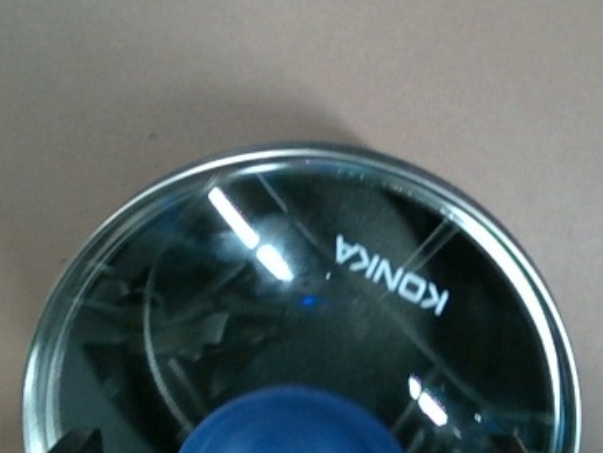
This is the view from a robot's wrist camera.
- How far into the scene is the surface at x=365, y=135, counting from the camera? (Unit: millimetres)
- It's 269 mm away.
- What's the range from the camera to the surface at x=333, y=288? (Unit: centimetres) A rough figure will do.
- About 20 cm.
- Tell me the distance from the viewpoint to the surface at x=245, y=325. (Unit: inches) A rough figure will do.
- It's 8 in away.
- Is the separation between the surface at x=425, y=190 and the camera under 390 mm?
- Yes
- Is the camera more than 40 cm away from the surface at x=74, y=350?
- No
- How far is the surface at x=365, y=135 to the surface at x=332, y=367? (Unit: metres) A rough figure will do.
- That's roughly 0.11 m.
